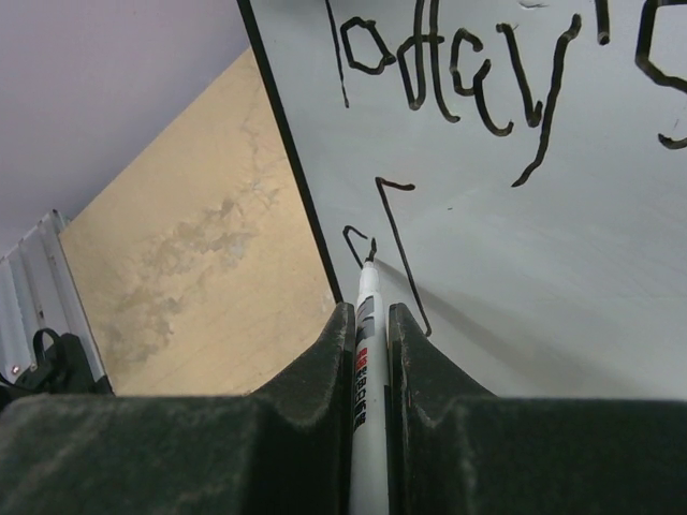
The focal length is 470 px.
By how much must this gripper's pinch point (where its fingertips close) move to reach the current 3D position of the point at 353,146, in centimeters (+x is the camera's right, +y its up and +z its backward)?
(-0.5, 7.0, -2.7)

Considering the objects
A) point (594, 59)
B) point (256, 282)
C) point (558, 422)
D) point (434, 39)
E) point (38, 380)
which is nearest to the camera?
point (558, 422)

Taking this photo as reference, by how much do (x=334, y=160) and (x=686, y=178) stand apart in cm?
11.8

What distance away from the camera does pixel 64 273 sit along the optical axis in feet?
1.629

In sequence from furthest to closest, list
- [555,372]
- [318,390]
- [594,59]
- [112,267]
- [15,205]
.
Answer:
[15,205] > [112,267] > [555,372] > [594,59] > [318,390]

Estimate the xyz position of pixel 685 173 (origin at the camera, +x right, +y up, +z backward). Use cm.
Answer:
(8.6, 2.1, -11.0)

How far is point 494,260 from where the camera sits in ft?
0.540

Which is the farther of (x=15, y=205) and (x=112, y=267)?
(x=15, y=205)

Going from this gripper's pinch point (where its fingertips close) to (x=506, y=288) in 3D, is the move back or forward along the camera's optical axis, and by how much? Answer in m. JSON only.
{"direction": "forward", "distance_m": 0.021}

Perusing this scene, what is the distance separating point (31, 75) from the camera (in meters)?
0.479

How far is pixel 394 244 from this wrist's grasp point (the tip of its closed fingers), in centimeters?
5.7

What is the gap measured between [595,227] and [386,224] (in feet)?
0.260

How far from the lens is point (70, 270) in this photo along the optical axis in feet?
1.629

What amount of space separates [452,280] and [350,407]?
110 millimetres

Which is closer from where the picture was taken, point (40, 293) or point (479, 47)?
point (479, 47)

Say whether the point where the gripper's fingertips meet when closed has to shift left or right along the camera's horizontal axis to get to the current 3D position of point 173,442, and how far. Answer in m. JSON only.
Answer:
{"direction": "left", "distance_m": 0.021}

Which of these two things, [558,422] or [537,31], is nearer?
[558,422]

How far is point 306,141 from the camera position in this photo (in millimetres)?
189

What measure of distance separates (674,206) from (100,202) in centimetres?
55.1

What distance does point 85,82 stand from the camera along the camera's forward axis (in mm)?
505

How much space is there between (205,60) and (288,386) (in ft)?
1.792

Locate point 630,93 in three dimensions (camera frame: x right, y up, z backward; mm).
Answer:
(70, 40, -108)

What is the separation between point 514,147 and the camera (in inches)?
5.32

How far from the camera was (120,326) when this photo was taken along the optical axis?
0.419 meters

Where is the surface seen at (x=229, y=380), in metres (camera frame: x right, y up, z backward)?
(-0.080, -0.087, -0.335)

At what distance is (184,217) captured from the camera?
1.473 feet
